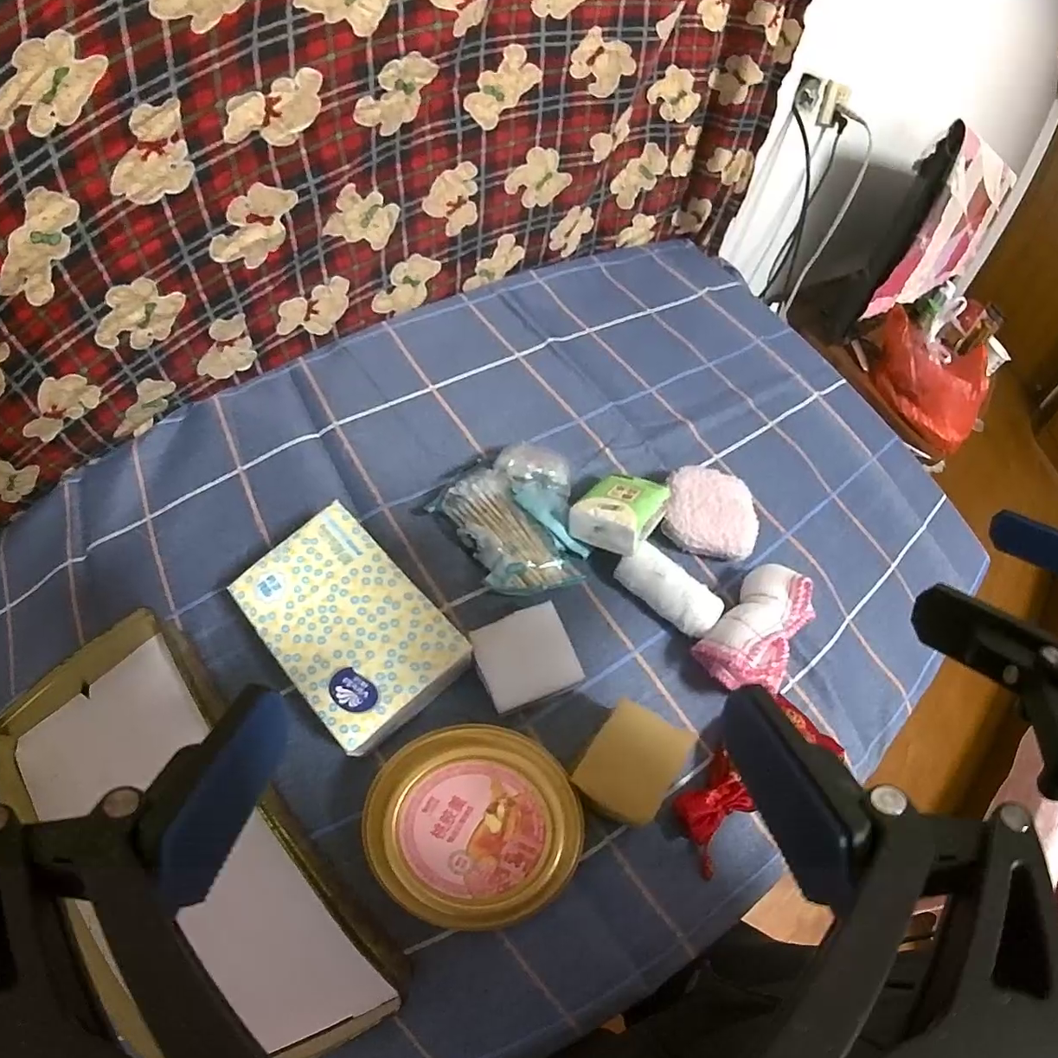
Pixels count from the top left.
Input: A crop window is centered on the yellow dotted tissue pack at pixel column 345, row 623. To re-center it on the yellow sponge at pixel column 632, row 761, which way should it slide, right or left?
Output: Right.
Input: Which half of the photo could be discarded by mistake without losing the yellow dotted tissue pack at pixel column 345, row 623, right or left?
Output: Right.
